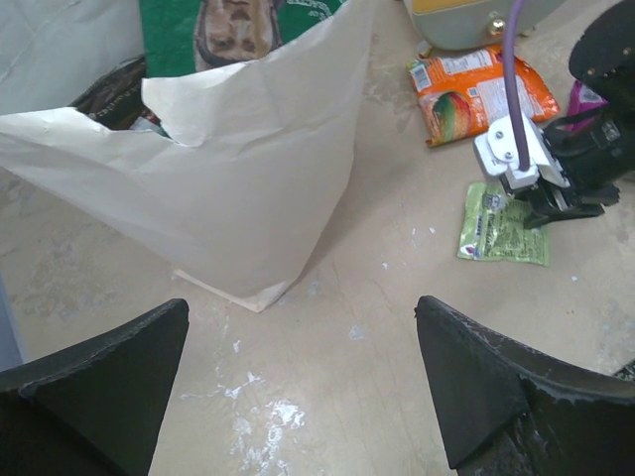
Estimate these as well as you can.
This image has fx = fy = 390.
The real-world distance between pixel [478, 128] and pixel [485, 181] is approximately 69 millimetres.
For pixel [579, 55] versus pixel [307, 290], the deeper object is pixel [307, 290].
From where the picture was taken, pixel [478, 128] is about 482 millimetres away.
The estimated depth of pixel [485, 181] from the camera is 477 millimetres.
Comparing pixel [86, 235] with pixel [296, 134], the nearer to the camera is pixel [296, 134].
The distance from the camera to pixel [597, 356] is 405 millimetres.
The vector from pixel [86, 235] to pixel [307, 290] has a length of 295 millimetres.
